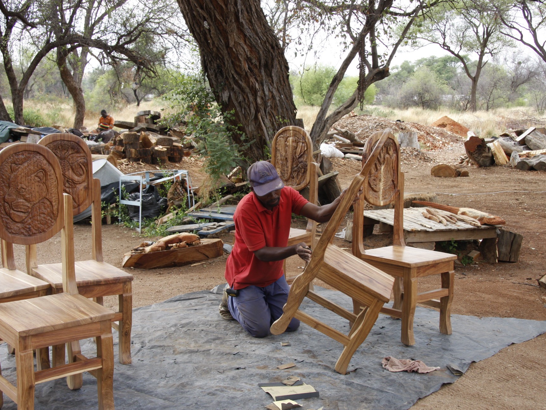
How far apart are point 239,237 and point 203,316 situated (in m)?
0.80

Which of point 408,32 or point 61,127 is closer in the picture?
point 408,32

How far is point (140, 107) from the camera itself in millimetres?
31343

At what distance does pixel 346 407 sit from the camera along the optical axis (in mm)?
2492

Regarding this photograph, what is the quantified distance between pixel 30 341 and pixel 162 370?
955mm

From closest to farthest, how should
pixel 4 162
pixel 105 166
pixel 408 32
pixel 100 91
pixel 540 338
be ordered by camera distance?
1. pixel 4 162
2. pixel 540 338
3. pixel 105 166
4. pixel 408 32
5. pixel 100 91

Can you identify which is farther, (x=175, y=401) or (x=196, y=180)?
(x=196, y=180)

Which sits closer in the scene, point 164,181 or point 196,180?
point 164,181

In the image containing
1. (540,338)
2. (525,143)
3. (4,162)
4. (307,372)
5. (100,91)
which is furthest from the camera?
(100,91)

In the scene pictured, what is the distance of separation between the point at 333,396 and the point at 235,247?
1.33 meters

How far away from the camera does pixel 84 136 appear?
15.9 metres

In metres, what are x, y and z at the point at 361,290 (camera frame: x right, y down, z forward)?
(0.51, 0.50, 2.78)

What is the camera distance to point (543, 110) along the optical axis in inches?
1094

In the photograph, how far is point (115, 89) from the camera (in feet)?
94.7

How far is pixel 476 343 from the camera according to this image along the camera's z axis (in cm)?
338

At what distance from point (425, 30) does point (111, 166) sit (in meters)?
22.9

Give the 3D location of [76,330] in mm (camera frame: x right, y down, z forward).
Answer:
(-923, 589, 2252)

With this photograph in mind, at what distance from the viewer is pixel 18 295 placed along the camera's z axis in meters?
2.64

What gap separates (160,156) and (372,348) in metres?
9.87

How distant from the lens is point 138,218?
7.86m

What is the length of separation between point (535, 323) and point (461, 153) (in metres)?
14.2

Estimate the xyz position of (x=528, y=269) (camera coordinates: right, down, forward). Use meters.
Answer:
(2.81, 0.71, 5.27)

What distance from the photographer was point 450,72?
49.5 m
